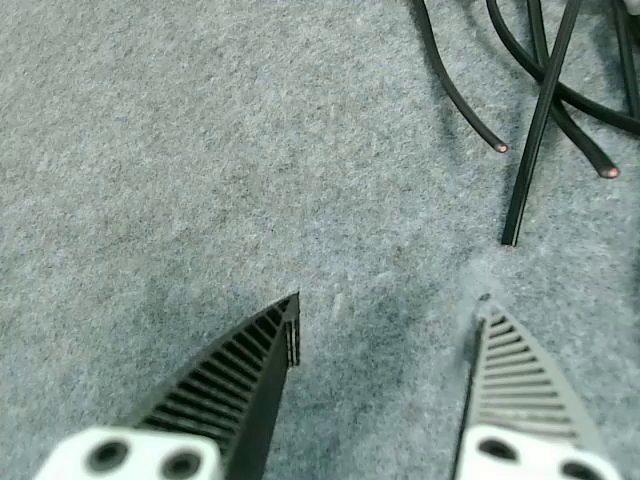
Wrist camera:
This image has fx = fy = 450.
Q1. I want to know how far point x=208, y=227 is from the camera.
A1. 21.0 centimeters.

Q2. I want to know how far point x=426, y=235 is from the camera.
A2. 17.2 centimeters.

Q3. I want to know how far point x=262, y=87 is from the camera.
A3. 23.2 centimeters.

Q4. I want to know how far point x=399, y=214 is from the camera.
A4. 17.9 centimeters.

Q5. I want to know how far point x=448, y=213 is from the camera.
A5. 17.2 centimeters.

